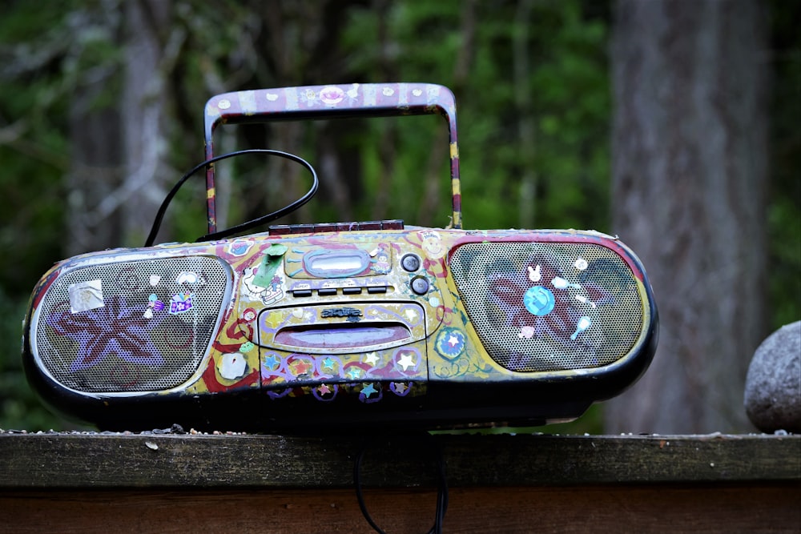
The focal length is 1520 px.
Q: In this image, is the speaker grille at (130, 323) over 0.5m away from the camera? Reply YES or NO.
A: YES
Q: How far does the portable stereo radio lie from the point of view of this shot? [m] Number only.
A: 0.970
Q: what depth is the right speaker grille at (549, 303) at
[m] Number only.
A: 1.003
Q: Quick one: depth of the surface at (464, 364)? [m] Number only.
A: 0.975
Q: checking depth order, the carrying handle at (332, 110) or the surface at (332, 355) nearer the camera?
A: surface at (332, 355)
